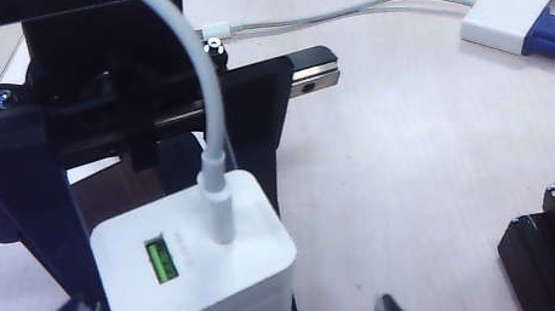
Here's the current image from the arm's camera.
**If the blue plug slides right in the image, does the sideways gap between it and the charger get smaller?**
no

**If y increases upward from the bottom of the image, is the y of the blue plug minus the y of the charger positive or negative?**
positive

**In a horizontally flipped copy of this image, which side of the blue plug would the charger be on, left or right?**
right

**Would a depth camera at this viewpoint give the blue plug a greater depth reading than the charger?**
yes

